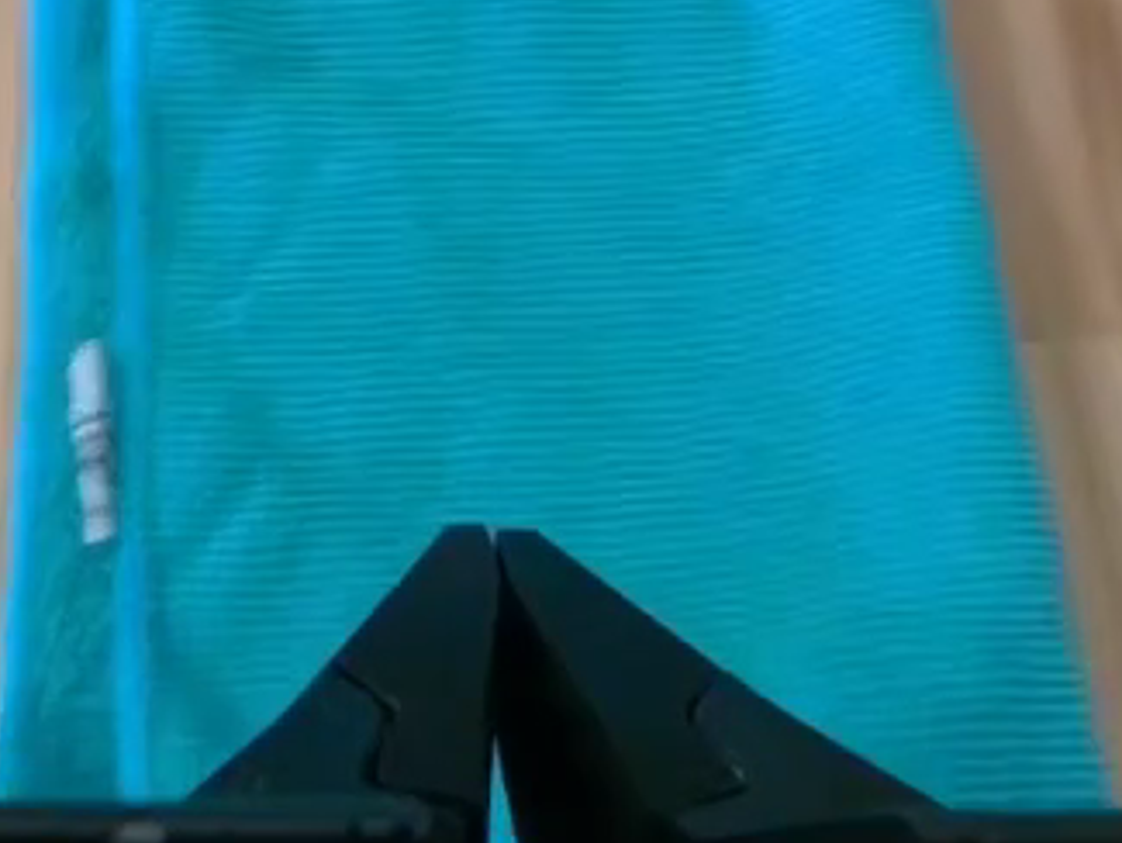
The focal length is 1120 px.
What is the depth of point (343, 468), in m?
0.16
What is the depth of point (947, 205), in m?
0.18
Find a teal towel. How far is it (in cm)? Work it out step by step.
Pixel: (512, 236)
Edge pixels: (32, 275), (992, 282)
Apparent span = sqrt((992 - 32)^2 + (282 - 275)^2) = 960 px
True span ≈ 14.9 cm
Distance = focal length * true span / apparent span = 1120 * 14.9 / 960 = 17.4 cm
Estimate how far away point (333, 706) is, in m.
0.07
